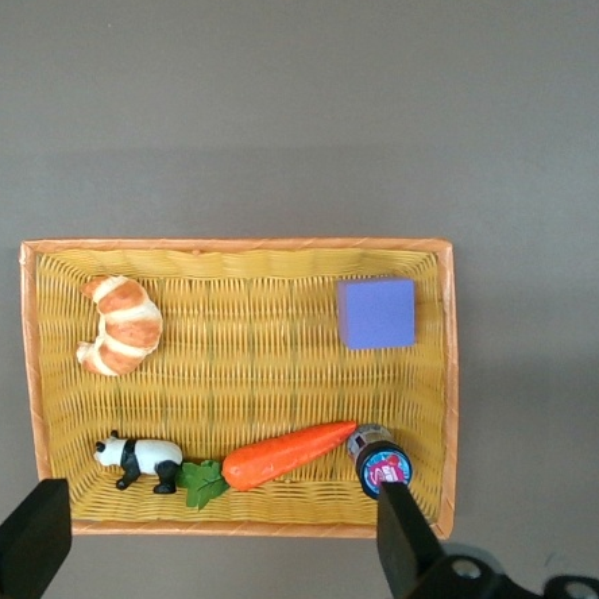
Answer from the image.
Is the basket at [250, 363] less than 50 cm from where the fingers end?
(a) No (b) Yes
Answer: (b)
